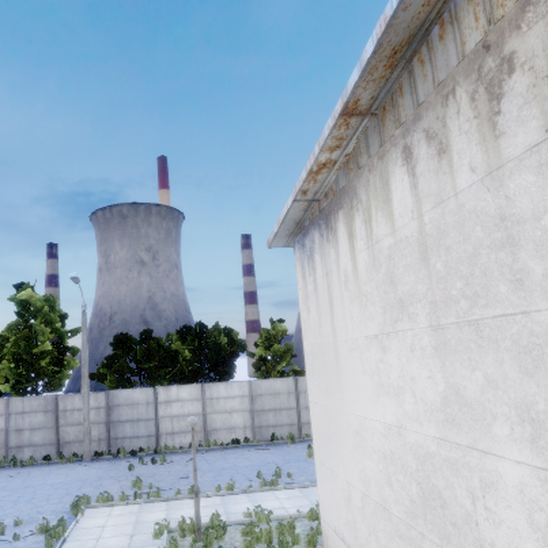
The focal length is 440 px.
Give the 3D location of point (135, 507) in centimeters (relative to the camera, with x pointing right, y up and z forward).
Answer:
(-508, -852, 1495)

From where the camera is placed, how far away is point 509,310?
14.6 feet

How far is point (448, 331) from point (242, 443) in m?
22.4

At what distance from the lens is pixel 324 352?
31.2 feet

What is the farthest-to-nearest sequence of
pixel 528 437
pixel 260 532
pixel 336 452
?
1. pixel 260 532
2. pixel 336 452
3. pixel 528 437

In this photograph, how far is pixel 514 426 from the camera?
14.5ft

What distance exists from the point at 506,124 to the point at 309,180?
433 cm

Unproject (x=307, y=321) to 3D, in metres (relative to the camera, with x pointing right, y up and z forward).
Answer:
(0.74, -1.15, 10.55)

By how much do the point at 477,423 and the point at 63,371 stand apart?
93.4 ft

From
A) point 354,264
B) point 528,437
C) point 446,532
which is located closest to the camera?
point 528,437

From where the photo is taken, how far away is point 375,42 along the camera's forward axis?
18.0 feet

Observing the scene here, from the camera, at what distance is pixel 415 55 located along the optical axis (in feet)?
19.0

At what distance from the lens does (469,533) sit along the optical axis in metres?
5.09

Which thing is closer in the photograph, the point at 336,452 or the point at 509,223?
the point at 509,223

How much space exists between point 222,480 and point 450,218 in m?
16.6

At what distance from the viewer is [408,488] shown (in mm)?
6332

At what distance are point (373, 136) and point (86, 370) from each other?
22.1m

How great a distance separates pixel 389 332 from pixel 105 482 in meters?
17.3

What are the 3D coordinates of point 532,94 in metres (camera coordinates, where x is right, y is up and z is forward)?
(2.16, 1.52, 4.13)

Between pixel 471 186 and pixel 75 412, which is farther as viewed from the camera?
pixel 75 412

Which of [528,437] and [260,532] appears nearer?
[528,437]

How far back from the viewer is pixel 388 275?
21.9ft

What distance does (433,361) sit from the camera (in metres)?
5.66
